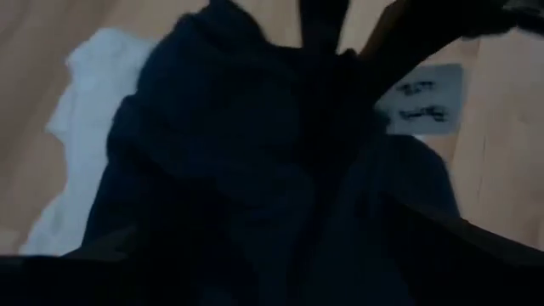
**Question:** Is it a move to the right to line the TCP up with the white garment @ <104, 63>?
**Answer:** no

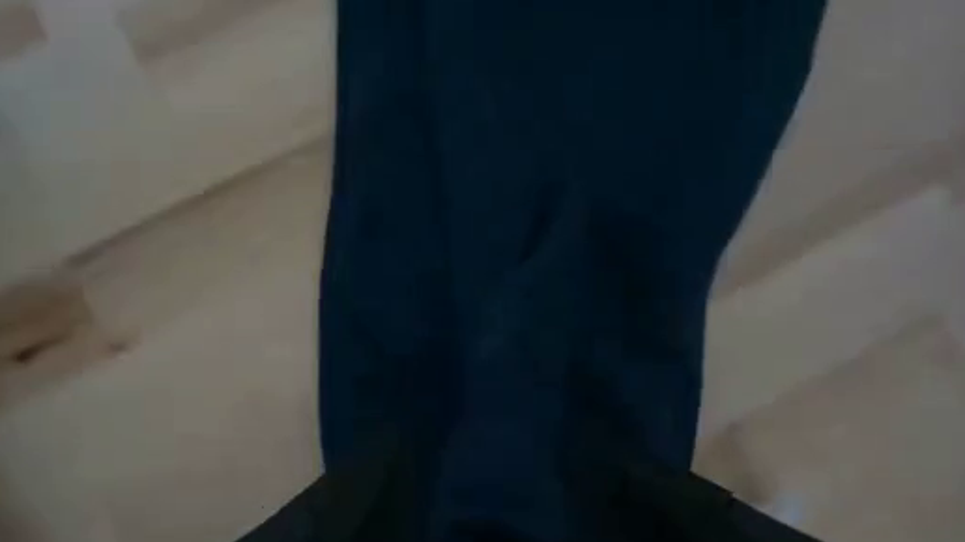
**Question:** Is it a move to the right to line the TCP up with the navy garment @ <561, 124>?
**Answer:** yes

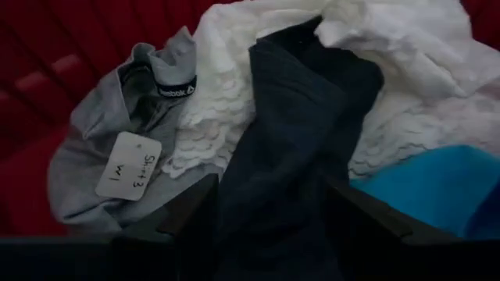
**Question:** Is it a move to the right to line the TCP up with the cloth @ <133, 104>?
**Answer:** no

